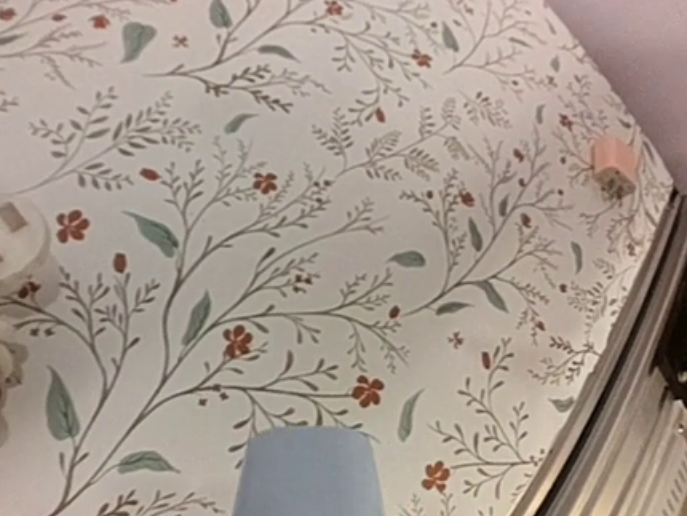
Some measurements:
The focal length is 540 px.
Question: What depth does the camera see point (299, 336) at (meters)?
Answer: From the viewpoint of this photo, point (299, 336) is 0.269 meters away.

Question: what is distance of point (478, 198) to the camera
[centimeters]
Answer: Along the camera's viewing axis, point (478, 198) is 36.6 centimeters out.

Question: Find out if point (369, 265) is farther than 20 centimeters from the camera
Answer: yes

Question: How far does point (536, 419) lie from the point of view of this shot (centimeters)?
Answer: Looking through the camera, point (536, 419) is about 32.8 centimeters away.

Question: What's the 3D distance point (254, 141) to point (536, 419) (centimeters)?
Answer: Going straight from point (254, 141) to point (536, 419) covers 24.4 centimeters.

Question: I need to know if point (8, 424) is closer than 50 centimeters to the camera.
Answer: yes

